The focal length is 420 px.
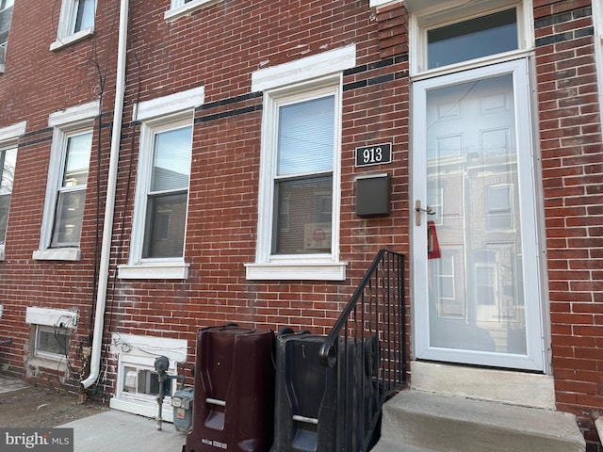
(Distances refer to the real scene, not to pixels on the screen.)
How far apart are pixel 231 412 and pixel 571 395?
2169mm

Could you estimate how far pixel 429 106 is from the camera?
3.57 m

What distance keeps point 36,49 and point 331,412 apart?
6.81 meters

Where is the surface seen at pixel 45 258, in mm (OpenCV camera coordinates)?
(-3249, 413, 5391)

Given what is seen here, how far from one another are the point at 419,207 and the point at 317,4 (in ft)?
7.42

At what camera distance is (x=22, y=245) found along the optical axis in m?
5.76

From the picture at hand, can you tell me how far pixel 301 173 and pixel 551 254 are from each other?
2184 millimetres

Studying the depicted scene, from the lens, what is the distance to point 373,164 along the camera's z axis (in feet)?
11.6

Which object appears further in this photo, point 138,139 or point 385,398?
point 138,139

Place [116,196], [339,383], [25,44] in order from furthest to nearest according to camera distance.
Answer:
1. [25,44]
2. [116,196]
3. [339,383]

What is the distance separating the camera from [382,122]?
3557 millimetres

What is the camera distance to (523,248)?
2.98 m

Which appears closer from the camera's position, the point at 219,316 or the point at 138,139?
the point at 219,316

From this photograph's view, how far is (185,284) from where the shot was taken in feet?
14.2

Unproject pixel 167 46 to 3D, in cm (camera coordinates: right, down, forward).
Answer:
(-161, -215, 508)

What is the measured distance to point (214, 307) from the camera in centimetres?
411

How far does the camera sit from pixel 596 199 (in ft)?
9.04

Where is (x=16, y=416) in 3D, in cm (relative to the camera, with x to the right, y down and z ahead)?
(-279, 187, 415)

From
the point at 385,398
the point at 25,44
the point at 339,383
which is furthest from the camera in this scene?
the point at 25,44

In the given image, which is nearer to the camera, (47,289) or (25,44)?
(47,289)

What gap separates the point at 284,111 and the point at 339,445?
3082 mm

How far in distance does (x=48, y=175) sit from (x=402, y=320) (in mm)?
5064

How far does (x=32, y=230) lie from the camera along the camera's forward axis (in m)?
5.69
